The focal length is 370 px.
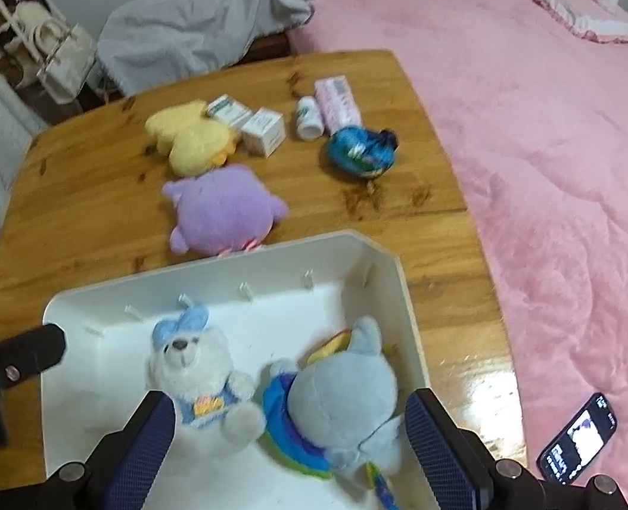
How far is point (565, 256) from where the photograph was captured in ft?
1.597

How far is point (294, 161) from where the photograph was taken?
0.425 m

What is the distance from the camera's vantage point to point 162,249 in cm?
38.5

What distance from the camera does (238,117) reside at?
421 mm

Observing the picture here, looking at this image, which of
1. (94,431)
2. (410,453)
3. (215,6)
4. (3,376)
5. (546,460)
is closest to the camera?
(3,376)

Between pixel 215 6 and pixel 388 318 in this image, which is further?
pixel 215 6

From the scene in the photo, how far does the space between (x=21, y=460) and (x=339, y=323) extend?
1.347 ft

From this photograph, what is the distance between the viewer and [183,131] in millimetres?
393

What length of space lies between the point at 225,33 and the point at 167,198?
612mm

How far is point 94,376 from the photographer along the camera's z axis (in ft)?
1.035

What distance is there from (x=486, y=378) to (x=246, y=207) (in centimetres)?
27.3

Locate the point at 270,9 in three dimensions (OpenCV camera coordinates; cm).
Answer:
(-9.9, -63.3, 78.6)

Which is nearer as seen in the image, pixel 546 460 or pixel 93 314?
pixel 93 314

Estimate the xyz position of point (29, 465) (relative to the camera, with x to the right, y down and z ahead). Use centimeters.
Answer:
(-32.9, 23.4, 27.6)

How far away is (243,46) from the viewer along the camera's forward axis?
0.817m

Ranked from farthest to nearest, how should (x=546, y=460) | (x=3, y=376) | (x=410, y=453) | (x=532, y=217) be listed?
(x=532, y=217) → (x=546, y=460) → (x=410, y=453) → (x=3, y=376)

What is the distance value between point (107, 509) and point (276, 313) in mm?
284

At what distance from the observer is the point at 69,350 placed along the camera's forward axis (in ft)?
0.941

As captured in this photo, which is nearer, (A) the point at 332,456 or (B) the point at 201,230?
(A) the point at 332,456

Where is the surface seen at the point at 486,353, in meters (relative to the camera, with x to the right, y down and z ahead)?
(0.166, 0.089, 0.314)

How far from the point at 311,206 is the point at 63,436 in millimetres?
339

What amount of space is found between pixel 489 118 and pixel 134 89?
805 millimetres

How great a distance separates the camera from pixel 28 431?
11.62 inches
